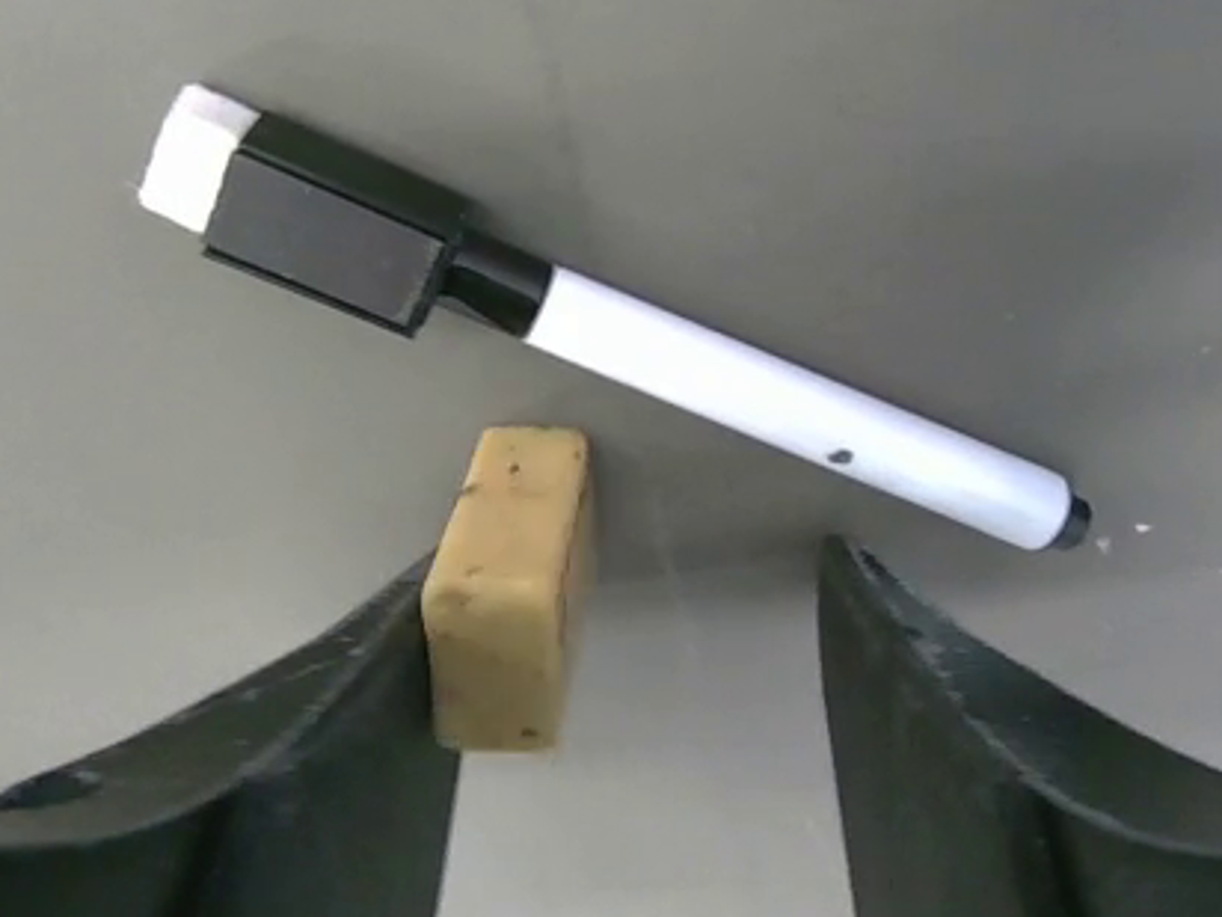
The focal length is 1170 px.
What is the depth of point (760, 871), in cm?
18.2
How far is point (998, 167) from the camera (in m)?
0.122
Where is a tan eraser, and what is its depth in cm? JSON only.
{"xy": [511, 568], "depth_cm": 11.6}
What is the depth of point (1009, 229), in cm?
12.6
